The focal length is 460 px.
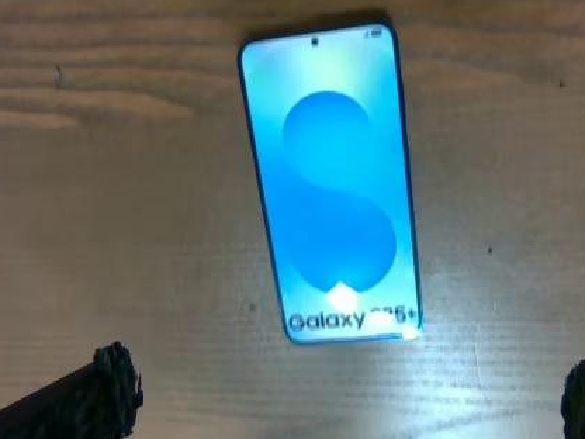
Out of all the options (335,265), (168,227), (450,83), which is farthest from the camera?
(168,227)

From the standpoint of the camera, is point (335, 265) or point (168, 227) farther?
point (168, 227)

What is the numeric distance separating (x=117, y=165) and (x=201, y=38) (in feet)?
0.257

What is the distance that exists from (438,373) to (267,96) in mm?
175

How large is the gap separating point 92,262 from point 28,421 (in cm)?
20.5

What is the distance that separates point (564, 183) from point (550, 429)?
14.5 cm

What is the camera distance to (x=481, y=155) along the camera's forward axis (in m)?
0.215

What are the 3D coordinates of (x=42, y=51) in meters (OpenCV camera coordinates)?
(-0.121, -0.082, 0.241)

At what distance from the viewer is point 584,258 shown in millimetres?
218

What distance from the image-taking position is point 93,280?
0.883ft

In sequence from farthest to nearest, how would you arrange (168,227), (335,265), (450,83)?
(168,227) → (335,265) → (450,83)

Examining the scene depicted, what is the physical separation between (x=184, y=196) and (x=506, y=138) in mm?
165

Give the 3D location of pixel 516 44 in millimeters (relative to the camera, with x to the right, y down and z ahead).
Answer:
(104, -81, 200)

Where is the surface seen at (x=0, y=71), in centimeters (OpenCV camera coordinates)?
(-14.4, -7.4, 24.7)

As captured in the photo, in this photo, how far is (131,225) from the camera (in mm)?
257

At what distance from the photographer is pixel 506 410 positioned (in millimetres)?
247

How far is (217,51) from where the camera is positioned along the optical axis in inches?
8.87

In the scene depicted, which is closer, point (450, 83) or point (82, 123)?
point (450, 83)

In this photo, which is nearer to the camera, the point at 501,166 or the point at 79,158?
the point at 501,166

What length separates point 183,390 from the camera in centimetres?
27.9

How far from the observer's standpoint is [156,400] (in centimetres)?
28.3

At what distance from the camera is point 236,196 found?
242 millimetres

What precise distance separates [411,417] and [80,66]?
0.258 m
